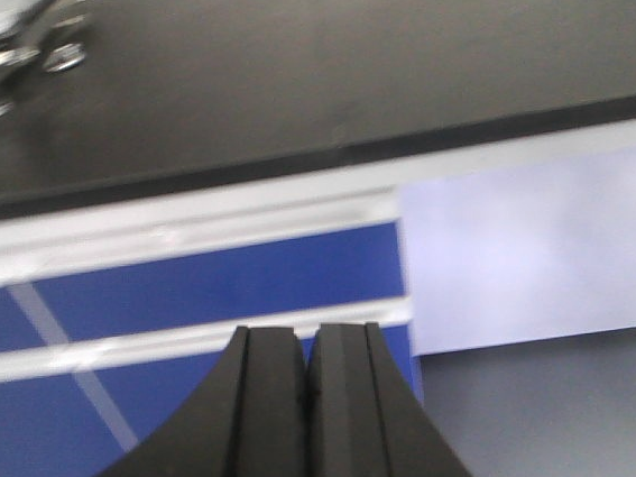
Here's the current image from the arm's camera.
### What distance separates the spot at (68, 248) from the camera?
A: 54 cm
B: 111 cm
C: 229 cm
A

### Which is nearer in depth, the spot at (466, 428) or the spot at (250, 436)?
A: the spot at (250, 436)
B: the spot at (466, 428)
A

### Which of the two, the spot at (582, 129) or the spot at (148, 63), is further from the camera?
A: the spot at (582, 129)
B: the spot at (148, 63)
B

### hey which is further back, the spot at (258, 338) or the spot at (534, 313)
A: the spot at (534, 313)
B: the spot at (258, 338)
A

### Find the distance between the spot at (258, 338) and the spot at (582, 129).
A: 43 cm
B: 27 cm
A

